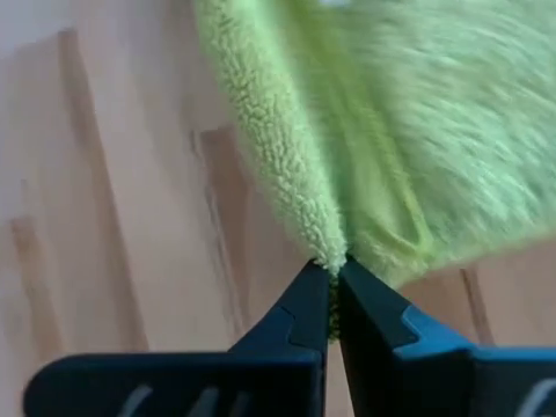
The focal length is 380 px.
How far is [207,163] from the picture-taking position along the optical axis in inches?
5.49

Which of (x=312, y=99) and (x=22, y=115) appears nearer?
(x=312, y=99)

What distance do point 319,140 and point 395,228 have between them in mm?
34

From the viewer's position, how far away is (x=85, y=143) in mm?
156

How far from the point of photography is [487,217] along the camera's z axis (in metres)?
0.104

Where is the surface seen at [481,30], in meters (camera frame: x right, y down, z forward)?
(0.057, -0.050, 0.102)

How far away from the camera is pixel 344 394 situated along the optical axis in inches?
5.07

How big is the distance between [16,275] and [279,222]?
12.6cm

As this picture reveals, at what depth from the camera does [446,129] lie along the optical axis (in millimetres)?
105

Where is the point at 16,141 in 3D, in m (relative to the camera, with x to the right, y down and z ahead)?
(-0.113, -0.029, 0.167)

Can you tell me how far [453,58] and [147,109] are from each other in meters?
0.108

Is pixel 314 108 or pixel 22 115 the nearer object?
pixel 314 108

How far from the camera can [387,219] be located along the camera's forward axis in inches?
4.25

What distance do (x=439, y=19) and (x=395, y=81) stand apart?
0.021 meters

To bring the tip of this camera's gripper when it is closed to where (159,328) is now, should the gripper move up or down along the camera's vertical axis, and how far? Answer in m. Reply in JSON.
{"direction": "down", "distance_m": 0.028}

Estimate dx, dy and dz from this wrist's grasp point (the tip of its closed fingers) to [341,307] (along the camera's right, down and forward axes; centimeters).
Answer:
(0.0, 0.4, -2.1)

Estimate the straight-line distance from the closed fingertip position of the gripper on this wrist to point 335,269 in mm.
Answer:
14

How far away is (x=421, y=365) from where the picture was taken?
0.160 ft

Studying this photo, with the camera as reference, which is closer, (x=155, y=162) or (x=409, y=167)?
(x=409, y=167)

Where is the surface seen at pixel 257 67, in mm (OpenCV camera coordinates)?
(-6, -41, 109)

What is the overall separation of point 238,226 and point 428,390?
0.098 m

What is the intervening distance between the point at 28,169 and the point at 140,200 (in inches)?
2.29

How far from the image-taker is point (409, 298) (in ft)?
0.393

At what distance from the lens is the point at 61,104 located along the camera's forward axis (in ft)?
0.519

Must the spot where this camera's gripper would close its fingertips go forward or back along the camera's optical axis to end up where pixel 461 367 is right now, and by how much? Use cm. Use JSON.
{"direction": "back", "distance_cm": 7.0}
